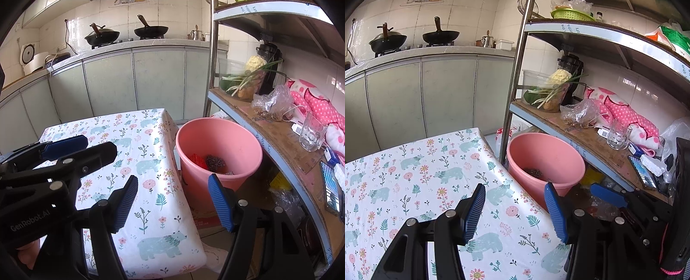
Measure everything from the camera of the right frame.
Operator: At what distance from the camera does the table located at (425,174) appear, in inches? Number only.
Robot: 10.2
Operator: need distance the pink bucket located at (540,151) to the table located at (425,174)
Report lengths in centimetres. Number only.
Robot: 37.1
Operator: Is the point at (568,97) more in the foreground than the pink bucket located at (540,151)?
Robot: no
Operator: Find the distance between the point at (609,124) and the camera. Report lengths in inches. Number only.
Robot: 20.9
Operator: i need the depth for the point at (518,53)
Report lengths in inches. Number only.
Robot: 21.7
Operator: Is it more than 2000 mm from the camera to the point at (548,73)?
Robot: no
